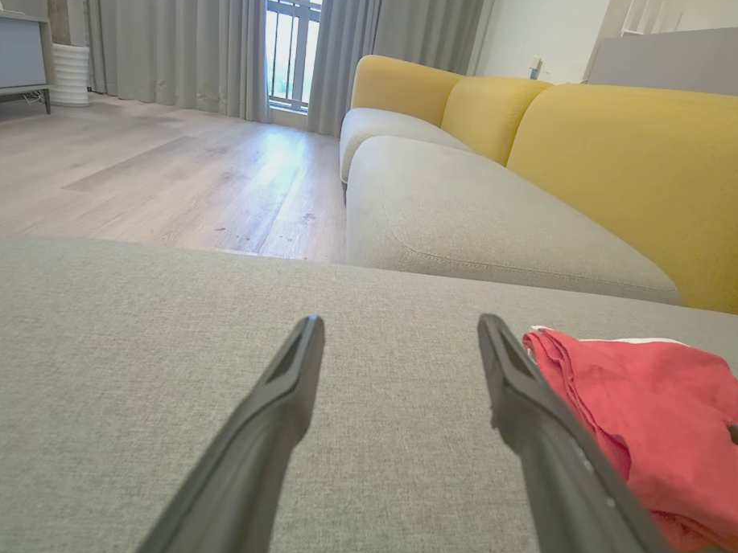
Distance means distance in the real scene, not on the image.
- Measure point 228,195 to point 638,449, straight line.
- Approximately 168.6 cm.
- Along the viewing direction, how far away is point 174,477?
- I'd estimate 16.7 cm.
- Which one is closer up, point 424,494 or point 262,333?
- Point 424,494, by the look of it.
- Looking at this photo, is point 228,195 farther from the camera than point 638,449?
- yes
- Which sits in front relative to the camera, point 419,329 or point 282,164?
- Point 419,329 is closer.
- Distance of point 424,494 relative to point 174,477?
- It's about 10.9 cm.
